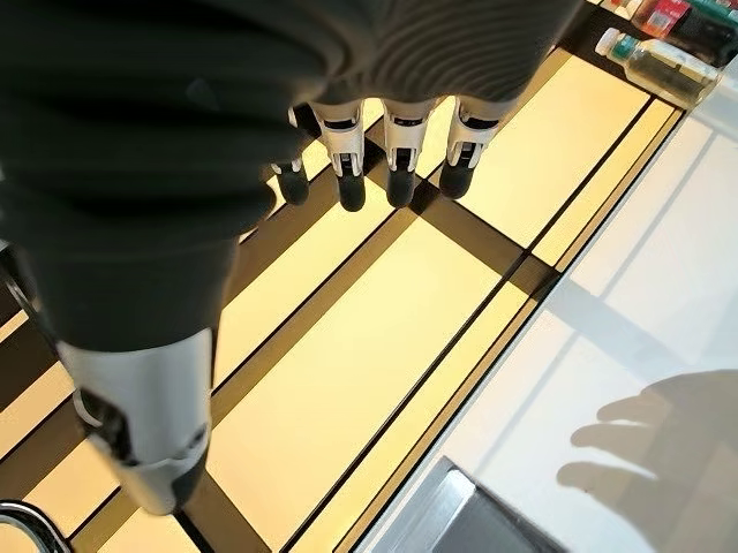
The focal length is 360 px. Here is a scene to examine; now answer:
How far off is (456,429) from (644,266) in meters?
0.334

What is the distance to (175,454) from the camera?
75 mm

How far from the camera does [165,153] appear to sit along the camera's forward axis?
5.0 cm

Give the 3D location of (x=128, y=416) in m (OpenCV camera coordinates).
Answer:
(-0.040, 0.022, 0.066)

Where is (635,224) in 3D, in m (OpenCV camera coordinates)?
(0.400, -0.100, 0.513)

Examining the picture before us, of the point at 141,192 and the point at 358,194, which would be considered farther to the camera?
the point at 358,194

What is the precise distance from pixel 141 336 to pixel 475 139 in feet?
0.429

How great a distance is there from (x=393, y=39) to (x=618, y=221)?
1.915ft

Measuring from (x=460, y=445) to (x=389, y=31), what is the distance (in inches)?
18.00

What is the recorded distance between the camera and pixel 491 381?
0.471 meters

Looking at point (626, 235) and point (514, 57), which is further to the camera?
point (626, 235)

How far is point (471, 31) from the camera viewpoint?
0.076 meters

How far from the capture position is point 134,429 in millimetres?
68

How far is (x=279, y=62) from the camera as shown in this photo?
0.055 m

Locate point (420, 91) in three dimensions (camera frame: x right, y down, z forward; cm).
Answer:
(1.7, -5.1, 9.1)

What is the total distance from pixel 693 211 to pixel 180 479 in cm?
68.1

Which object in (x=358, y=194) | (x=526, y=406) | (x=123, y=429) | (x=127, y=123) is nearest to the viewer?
(x=127, y=123)

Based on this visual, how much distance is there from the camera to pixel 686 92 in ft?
1.775

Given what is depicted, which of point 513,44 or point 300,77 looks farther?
point 513,44

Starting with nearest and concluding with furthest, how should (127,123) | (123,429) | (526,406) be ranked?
(127,123), (123,429), (526,406)

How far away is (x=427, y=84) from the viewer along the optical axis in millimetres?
89

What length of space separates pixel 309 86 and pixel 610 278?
559mm

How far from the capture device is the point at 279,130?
0.200 ft
